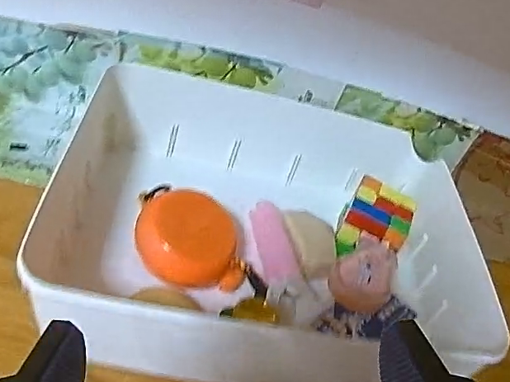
Input: If the robot picked up the white bin at <268, 356>, would it need to carry it left or right to reach the orange pot at <190, 234>?
Output: left
Input: Where is the white bin at <268, 356> vertically in the frame compared to the colourful puzzle cube at <375, 214>, up or down?
Output: down
Input: Is the orange pot at <190, 234> too wide for fingers limited to a 7 in opening?
Output: no
Input: If you use the colourful puzzle cube at <375, 214> as a reference, is the orange pot at <190, 234> on the left or the right in the photo?
Output: left
Input: In the image, is the orange pot at <190, 234> down or up with respect to the white bin at <268, 356>?
Output: up
